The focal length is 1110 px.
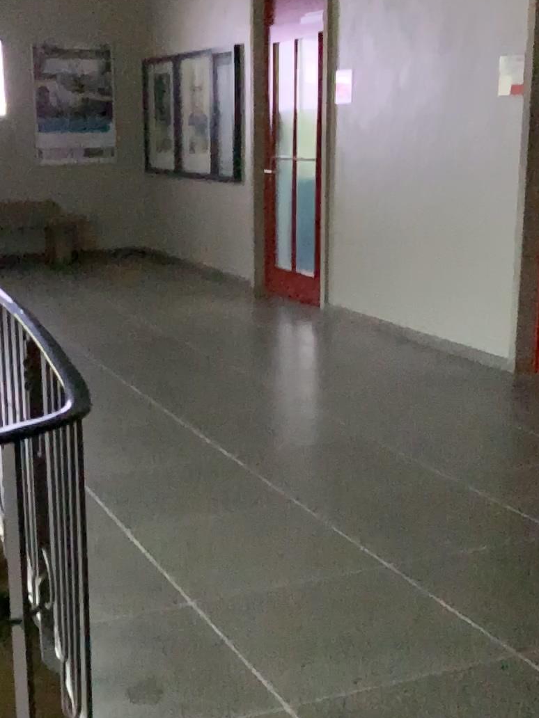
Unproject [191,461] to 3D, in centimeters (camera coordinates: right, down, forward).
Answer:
(-33, 44, 468)

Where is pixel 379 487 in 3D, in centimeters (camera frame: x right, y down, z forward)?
(43, 50, 434)

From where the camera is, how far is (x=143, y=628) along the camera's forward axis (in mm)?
3181

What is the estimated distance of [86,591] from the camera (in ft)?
10.7

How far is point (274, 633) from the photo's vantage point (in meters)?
3.14

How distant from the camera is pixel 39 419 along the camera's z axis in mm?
2024

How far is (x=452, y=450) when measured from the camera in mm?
4760

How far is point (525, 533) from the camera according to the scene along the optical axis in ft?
12.7

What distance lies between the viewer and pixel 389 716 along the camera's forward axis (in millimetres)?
2690

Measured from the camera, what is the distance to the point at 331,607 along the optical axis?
3.31m

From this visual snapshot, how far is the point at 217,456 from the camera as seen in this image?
15.5ft
